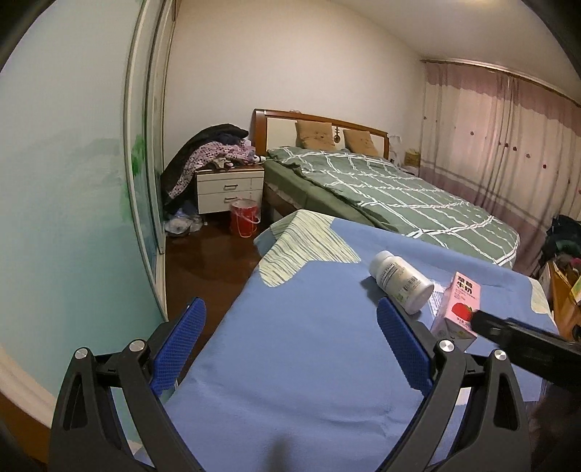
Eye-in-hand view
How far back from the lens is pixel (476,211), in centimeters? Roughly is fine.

Depth: 151 cm.

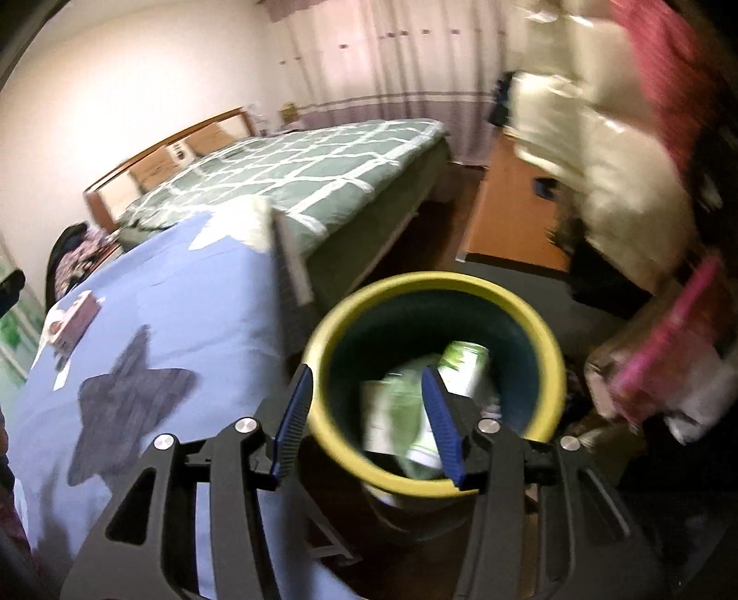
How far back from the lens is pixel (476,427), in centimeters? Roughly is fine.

Depth: 7 cm.

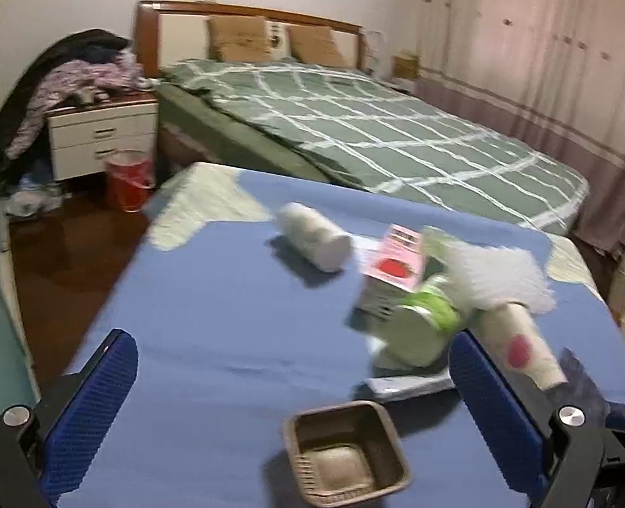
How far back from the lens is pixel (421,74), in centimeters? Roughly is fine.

Depth: 330 cm.

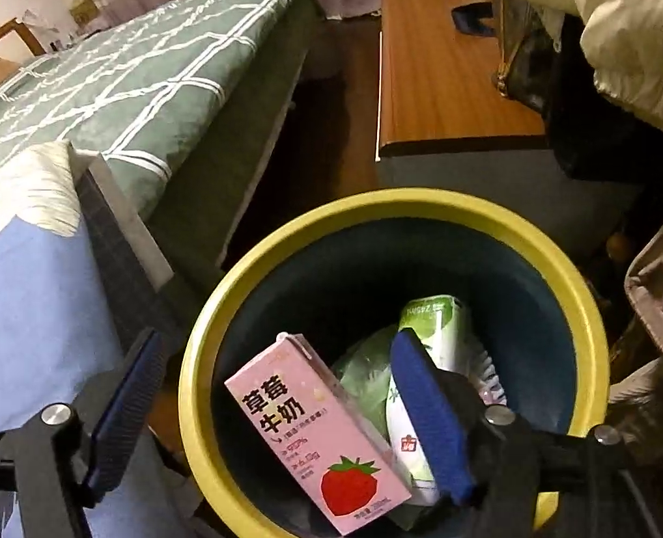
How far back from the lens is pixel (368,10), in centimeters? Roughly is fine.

Depth: 232 cm.

